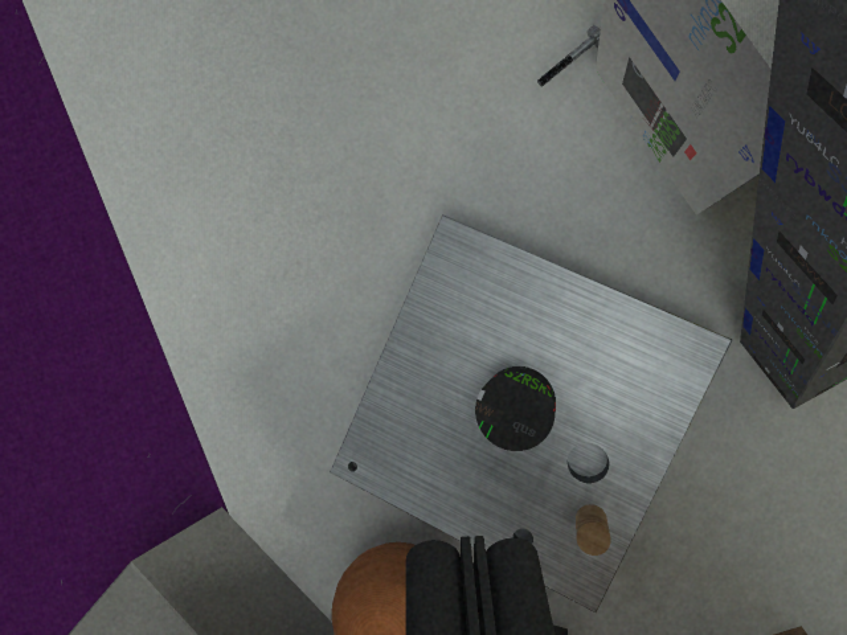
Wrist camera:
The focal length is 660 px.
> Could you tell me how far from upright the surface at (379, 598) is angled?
55°
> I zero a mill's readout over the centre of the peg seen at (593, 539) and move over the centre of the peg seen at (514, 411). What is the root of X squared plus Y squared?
2.2 inches
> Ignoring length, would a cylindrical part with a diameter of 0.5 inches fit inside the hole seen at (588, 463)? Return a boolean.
true
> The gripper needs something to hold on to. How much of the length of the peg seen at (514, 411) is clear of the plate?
1.0 inches
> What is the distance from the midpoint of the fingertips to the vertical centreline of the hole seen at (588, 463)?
1.2 inches
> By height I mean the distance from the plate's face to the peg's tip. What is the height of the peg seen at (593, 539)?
0.9 inches
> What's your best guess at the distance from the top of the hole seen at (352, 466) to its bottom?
0.3 inches
